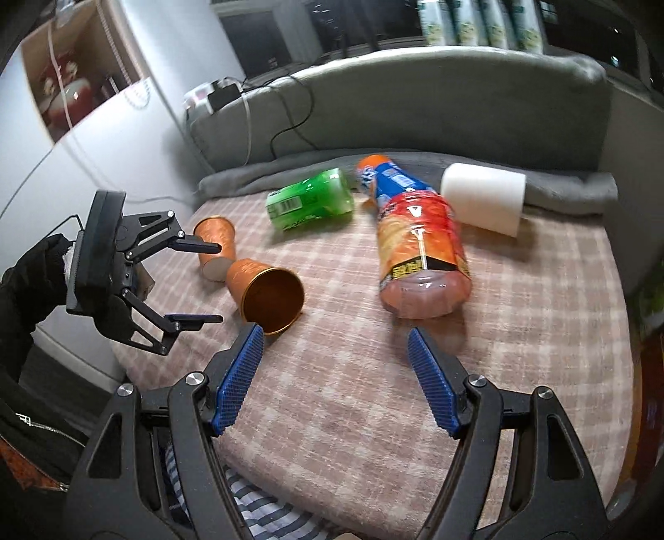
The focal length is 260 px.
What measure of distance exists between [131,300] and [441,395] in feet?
0.840

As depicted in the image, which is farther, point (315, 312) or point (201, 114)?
point (201, 114)

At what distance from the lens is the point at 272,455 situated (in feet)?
0.602

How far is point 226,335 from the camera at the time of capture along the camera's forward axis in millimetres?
294

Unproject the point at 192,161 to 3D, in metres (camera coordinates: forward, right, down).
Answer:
(0.606, -0.398, -0.287)

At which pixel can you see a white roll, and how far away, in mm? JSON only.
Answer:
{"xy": [481, 200], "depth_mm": 238}

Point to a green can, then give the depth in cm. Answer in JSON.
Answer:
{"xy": [311, 204], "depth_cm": 34.9}

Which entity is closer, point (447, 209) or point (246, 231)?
point (447, 209)

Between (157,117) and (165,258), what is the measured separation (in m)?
0.380

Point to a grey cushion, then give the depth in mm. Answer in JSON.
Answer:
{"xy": [435, 104], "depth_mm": 289}

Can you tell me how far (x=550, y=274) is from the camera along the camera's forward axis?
20.6cm

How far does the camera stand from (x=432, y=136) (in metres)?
0.332

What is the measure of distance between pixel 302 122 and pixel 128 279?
0.366 meters

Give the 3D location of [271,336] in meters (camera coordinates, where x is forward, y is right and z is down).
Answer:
(0.275, -0.070, 0.082)

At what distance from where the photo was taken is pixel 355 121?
367mm

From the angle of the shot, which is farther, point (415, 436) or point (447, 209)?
point (447, 209)

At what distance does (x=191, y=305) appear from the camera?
35.5 cm

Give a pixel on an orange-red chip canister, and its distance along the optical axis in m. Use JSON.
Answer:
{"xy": [419, 249], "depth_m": 0.189}

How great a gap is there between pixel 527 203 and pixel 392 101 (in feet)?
0.785

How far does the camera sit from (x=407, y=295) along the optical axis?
21.7cm

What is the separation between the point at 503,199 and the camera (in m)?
0.219
